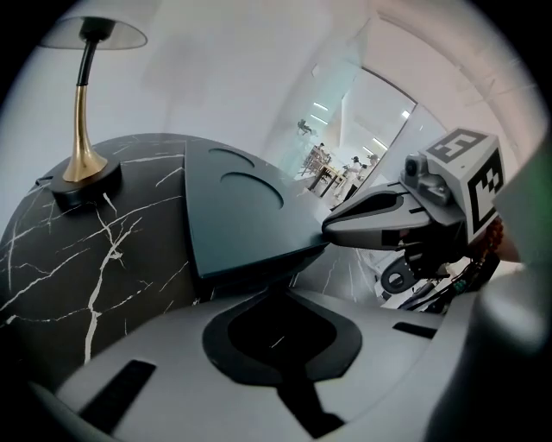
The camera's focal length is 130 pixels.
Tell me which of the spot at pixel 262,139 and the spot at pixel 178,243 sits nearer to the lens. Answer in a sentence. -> Between the spot at pixel 262,139 and the spot at pixel 178,243, the one closer to the camera is the spot at pixel 178,243.
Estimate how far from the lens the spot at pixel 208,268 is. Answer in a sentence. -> The depth of the spot at pixel 208,268 is 6.5 cm.
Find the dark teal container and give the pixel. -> 250,215
